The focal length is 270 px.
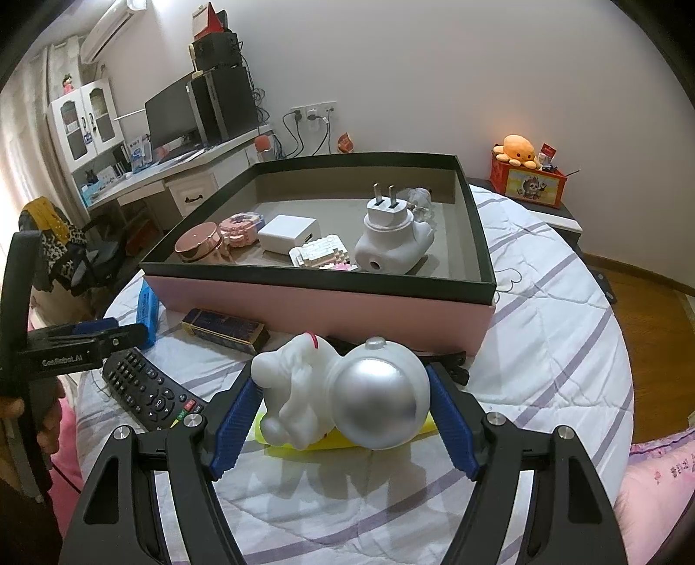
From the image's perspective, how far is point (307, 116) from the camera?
3.534 feet

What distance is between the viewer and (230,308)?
0.607 ft

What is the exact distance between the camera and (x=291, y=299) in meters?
0.16

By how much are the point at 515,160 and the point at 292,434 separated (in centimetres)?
114.9

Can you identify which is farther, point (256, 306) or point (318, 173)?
point (318, 173)

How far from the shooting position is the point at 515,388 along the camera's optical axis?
0.13 meters

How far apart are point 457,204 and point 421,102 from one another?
1.02 metres

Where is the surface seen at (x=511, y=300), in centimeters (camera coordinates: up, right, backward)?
(-0.2, 12.8, -17.4)

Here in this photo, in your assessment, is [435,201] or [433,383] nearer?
[433,383]

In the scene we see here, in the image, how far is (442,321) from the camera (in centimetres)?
13.7

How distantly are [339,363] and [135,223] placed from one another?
8.102ft

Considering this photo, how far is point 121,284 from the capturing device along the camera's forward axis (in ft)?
5.01

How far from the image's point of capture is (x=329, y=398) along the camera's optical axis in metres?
0.09

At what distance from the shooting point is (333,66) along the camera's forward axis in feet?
2.86

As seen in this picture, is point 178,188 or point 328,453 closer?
point 328,453

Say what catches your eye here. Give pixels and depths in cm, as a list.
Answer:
- toy astronaut (342, 399): 8.9 cm
- white plug (391, 239): 18.4 cm
- pink box (329, 304): 15.2 cm

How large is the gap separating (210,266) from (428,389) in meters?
0.15

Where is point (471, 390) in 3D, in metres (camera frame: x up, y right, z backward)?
(-0.053, 0.074, -0.134)
